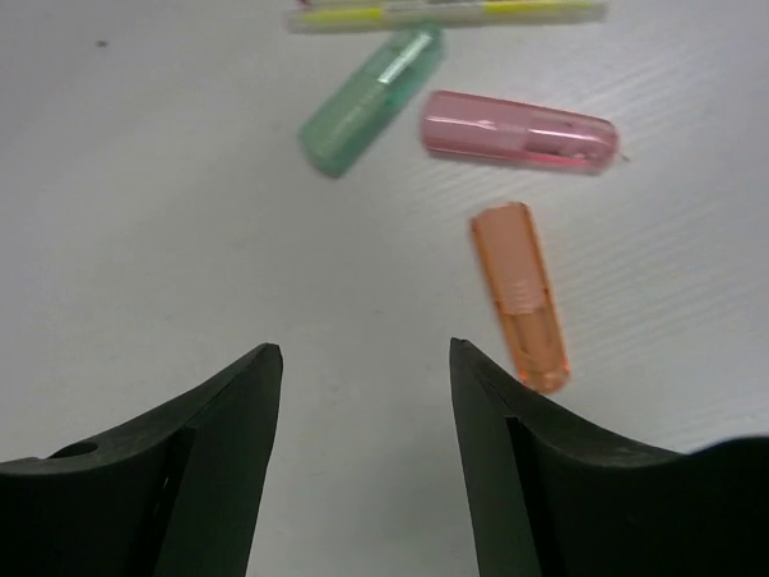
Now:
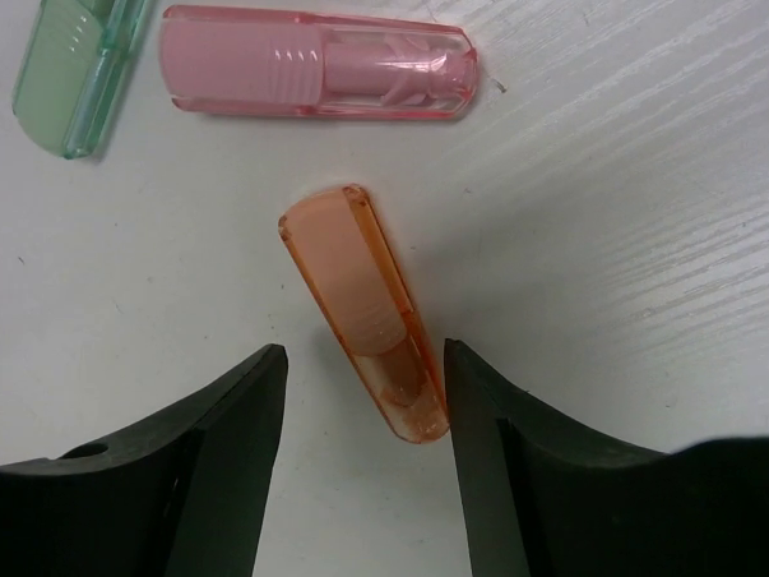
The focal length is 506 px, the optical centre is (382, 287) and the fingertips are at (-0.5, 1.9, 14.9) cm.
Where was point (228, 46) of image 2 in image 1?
[470, 113]
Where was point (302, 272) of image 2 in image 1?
[485, 251]
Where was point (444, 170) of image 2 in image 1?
[583, 203]
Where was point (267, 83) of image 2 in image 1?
[488, 136]
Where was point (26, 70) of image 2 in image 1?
[325, 112]
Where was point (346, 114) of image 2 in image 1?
[531, 159]
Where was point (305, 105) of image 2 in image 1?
[509, 150]
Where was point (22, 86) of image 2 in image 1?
[314, 121]
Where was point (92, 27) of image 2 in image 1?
[385, 93]
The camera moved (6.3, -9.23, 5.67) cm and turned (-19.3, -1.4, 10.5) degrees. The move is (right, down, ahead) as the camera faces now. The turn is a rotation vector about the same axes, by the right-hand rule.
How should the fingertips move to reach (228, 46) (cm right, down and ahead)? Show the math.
Same point in image 1: (470, 113)
Lens distortion: small
Without the rotation = (470, 113) rotated by (19.3, 1.4, -10.5) degrees = (444, -132)
Disparity in x = 444 - 228 = 216 px
Pixels from centre = 444 - 382 = 62 px
Depth = (focal length * move right - pixels from centre * move ahead) / disparity = (506 * 6.3 - 62 * 5.67) / 216 = (3187.8 - 351.54) / 216 = 2836.26 / 216 = 13.1 cm
Right of the camera = (x - centre x) * depth / focal length = (228 - 382) * 13.1 / 506 = -4.0 cm
Down from the camera = (y - centre y) * depth / focal length = (46 - 287) * 13.1 / 506 = -6.2 cm
Offset = (right, down, depth) - fingertips = (-4.0, -6.2, 13.1) - (-0.5, 1.9, 14.9) = (-3.5, -8.1, -1.8) cm
Is that point where the fingertips would close? no
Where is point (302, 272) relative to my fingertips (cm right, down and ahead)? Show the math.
Same point in image 1: (485, 251)
Lens distortion: small
Without the rotation = (485, 251) rotated by (19.3, 1.4, -10.5) degrees = (482, 46)
Disparity in y = 46 - 272 = -226 px
Pixels from centre = 46 - 287 = -241 px
Depth = (focal length * move down - pixels from centre * move ahead) / disparity = (506 * (-9.23) - (-241) * 5.67) / (-226) = (-4670.38 - (-1366.47)) / (-226) = -3303.91 / (-226) = 14.6 cm
Right of the camera = (x - centre x) * depth / focal length = (302 - 382) * 14.6 / 506 = -2.3 cm
Down from the camera = (y - centre y) * depth / focal length = (272 - 287) * 14.6 / 506 = -0.4 cm
Offset = (right, down, depth) - fingertips = (-2.3, -0.4, 14.6) - (-0.5, 1.9, 14.9) = (-1.8, -2.3, -0.3) cm
Is that point where the fingertips would close? no
